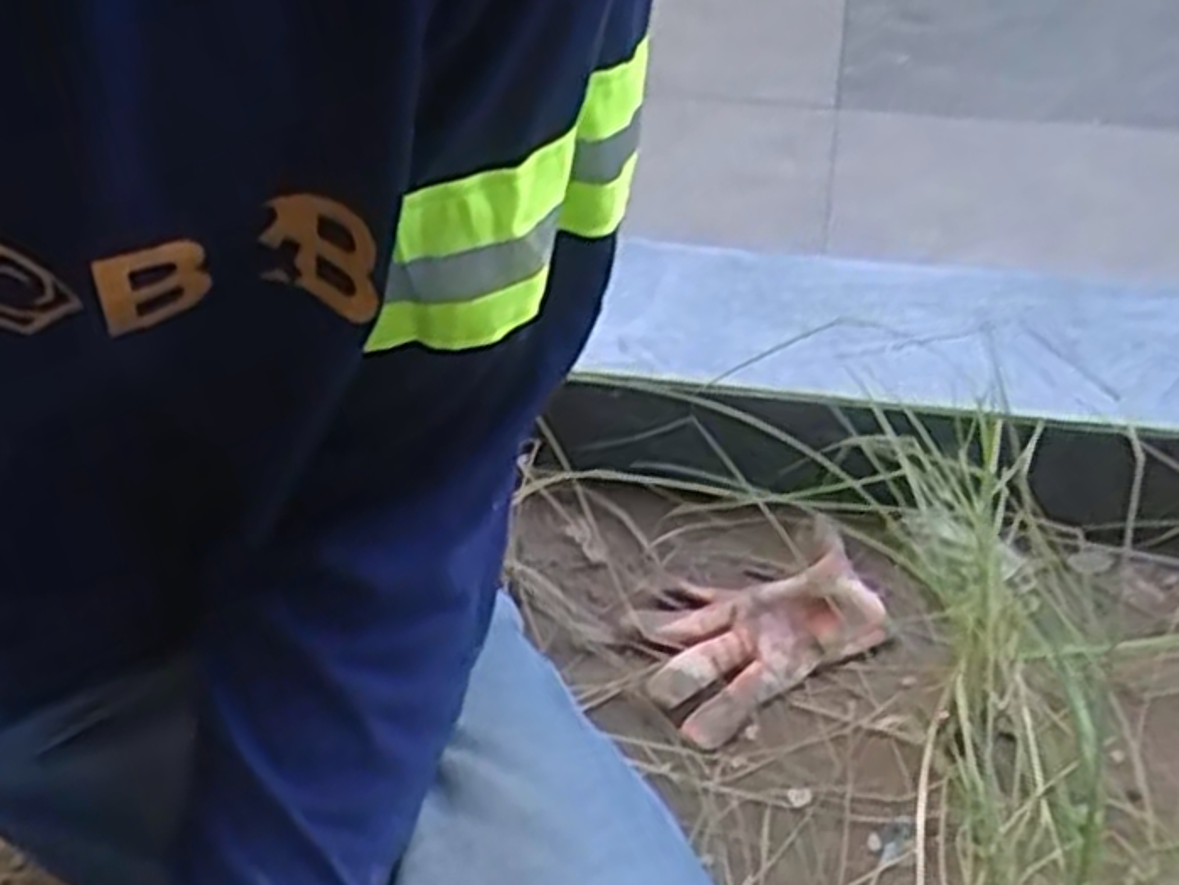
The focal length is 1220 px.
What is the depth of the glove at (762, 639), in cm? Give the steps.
Endpoints: (647, 695), (852, 565)
Actual size ≈ 15.9 cm
Size in the image = √((852 − 647)² + (695 − 565)²) = 243 px
Distance = focal length × actual size ÷ size in the image = 1220 × 15.9 ÷ 243 = 79.8 cm
